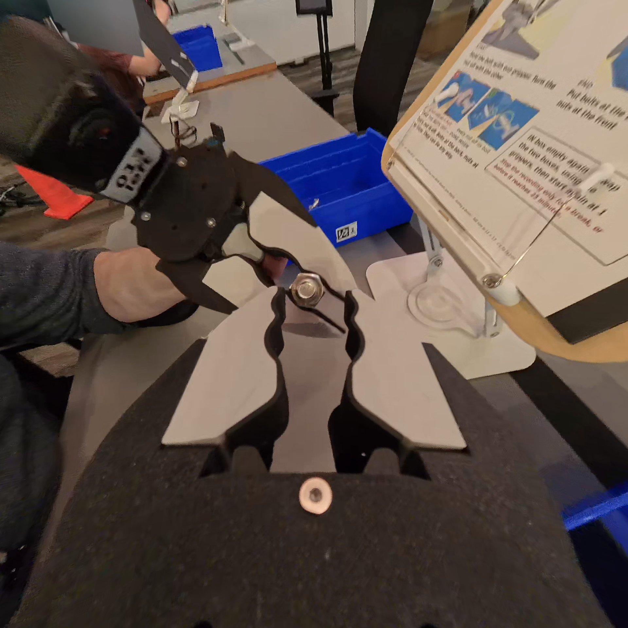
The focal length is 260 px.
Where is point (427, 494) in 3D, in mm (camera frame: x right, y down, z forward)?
(21, 34, 50)

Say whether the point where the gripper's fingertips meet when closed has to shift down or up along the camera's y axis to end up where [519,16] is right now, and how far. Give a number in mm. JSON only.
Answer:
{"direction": "up", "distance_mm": 258}

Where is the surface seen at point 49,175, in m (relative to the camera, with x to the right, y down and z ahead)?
(-0.102, -0.053, 0.102)

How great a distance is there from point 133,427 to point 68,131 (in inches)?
4.24

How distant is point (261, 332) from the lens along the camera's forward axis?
0.09 m

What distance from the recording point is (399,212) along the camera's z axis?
1.569 feet

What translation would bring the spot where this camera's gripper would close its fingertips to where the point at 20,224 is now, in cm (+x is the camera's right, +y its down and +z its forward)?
(-256.0, -76.8, 215.2)

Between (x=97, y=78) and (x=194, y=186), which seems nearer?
(x=97, y=78)

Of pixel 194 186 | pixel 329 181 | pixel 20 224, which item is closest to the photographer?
pixel 194 186

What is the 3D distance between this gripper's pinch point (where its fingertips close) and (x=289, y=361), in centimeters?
24.6

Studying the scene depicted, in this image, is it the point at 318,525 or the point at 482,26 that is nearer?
the point at 318,525

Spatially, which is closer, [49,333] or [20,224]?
[49,333]

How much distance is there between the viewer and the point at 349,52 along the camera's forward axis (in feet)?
13.26

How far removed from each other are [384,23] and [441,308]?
4.278 ft

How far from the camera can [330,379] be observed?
0.35 m

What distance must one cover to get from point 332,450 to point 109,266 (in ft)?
1.19

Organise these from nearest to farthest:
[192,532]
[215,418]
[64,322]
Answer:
[192,532]
[215,418]
[64,322]

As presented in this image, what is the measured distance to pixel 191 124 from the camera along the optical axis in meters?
1.13

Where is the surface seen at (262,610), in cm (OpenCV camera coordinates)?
(-0.7, 4.2, 3.7)

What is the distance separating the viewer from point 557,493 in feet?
0.83

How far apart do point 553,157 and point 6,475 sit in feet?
1.90

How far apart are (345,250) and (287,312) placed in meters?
0.36

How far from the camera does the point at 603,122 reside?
0.18 metres

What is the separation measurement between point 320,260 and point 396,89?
1.20 metres

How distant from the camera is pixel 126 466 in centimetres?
5.6

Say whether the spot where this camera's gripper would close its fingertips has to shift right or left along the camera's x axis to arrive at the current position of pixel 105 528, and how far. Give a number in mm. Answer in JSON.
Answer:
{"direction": "left", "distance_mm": 39}

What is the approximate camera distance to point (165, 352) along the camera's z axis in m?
0.41
